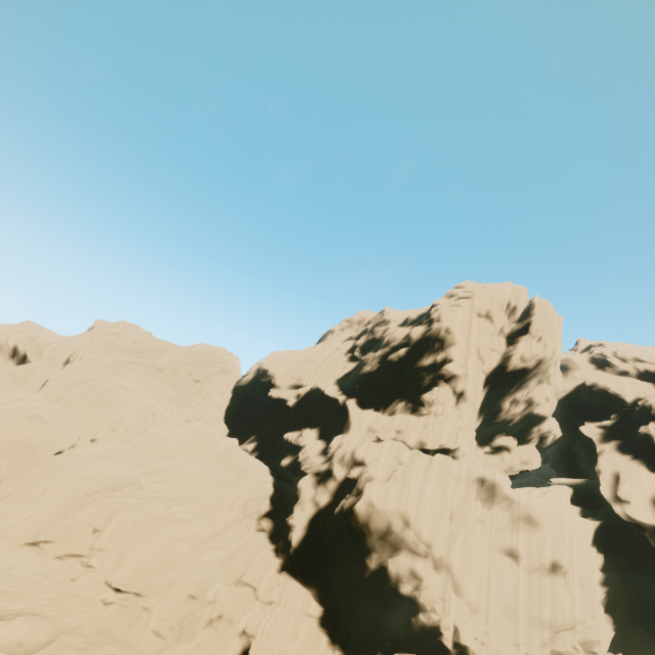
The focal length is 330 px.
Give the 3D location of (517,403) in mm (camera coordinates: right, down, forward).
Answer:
(21267, 8541, 36688)

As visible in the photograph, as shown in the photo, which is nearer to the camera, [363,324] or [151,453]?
[151,453]

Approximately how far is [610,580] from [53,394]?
49.1m

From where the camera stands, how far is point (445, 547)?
2220cm

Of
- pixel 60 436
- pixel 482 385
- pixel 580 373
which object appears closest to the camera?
pixel 60 436

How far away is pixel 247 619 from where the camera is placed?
22.8m

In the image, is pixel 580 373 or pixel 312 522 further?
pixel 580 373

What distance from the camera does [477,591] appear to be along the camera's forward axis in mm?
21953

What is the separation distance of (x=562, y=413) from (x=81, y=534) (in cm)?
5321

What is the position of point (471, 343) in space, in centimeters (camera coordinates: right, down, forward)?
(1441, 159, 3281)

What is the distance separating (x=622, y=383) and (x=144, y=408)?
5719cm

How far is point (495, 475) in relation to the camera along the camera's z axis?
981 inches

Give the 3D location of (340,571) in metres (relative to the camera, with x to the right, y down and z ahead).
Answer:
(0.97, 18.52, 24.84)

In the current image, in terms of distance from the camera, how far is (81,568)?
20.1m

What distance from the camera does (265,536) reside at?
2802 cm

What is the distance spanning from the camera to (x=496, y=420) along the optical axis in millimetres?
36812

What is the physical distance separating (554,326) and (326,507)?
29984mm

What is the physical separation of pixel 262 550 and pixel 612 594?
25.1 meters

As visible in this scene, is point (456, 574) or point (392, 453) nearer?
point (456, 574)

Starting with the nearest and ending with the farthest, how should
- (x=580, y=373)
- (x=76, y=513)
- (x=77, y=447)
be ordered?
(x=76, y=513)
(x=77, y=447)
(x=580, y=373)

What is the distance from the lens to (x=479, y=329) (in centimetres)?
3375

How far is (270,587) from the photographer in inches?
958

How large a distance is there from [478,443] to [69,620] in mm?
40029
